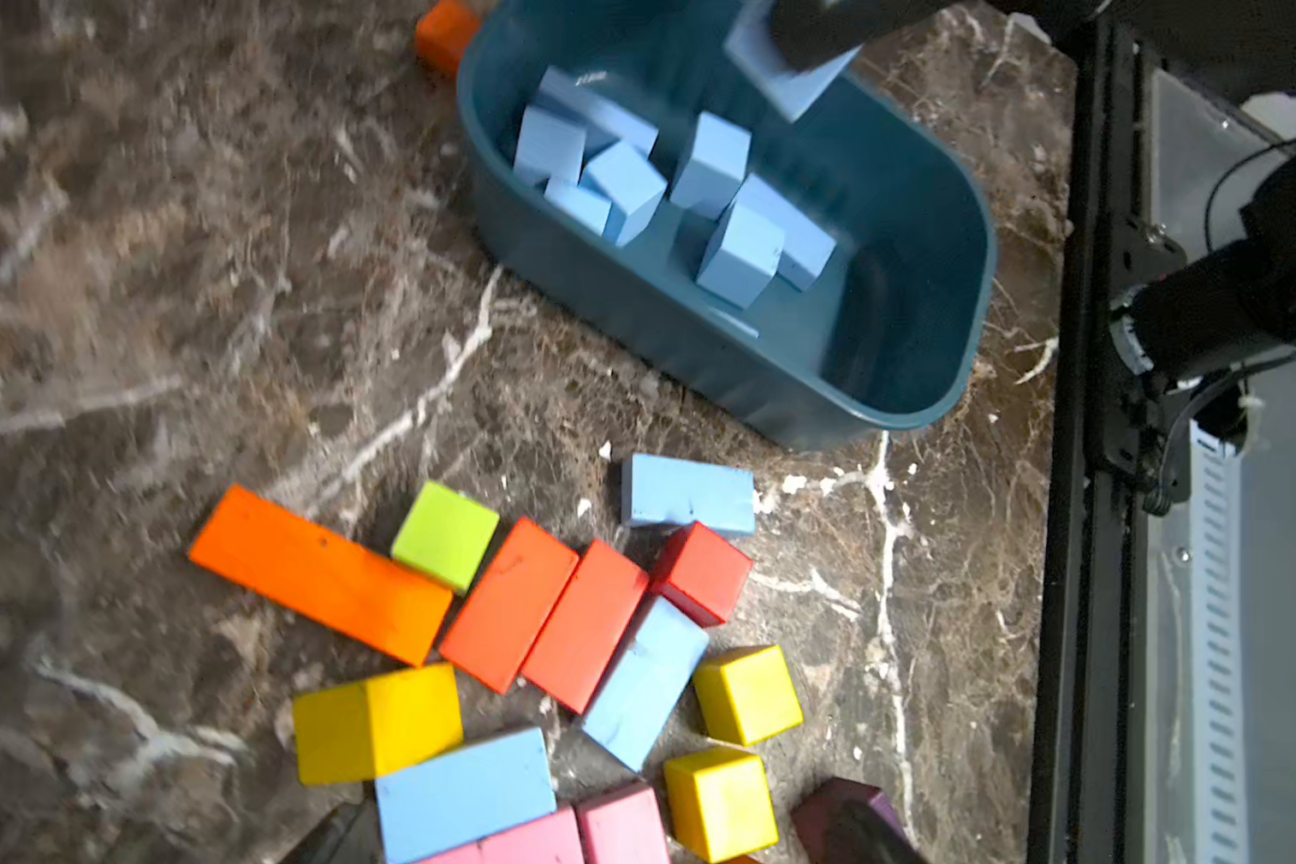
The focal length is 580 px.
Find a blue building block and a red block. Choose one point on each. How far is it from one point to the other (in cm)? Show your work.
Blue building block: at (665, 644), depth ≈ 23.7 cm
Red block: at (699, 572), depth ≈ 23.4 cm
Offset in the image plane ≈ 3.1 cm
Depth offset = 23.7 - 23.4 = 0.3 cm
Distance = √(offset in the image plane² + depth offset²) = √(3.1² + 0.3²) = 3.1 cm
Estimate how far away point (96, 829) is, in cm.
18.7
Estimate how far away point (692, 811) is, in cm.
21.4
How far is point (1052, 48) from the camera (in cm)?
46.0
